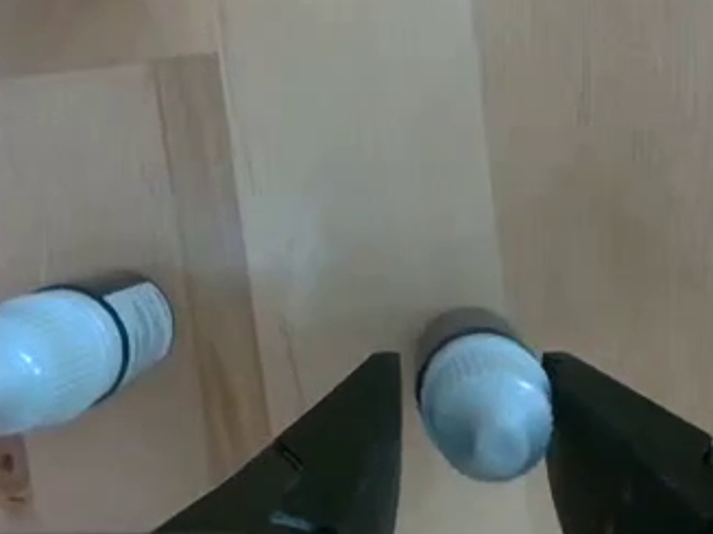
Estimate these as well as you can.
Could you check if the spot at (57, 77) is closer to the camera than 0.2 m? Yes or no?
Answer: Yes
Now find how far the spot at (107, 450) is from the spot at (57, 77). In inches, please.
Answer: 2.6 in
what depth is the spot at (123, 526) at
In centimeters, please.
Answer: 13.2 cm
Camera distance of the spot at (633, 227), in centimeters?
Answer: 12.2 cm
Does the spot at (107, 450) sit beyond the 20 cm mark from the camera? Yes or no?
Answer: No
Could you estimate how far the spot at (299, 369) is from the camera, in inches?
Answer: 5.0 in
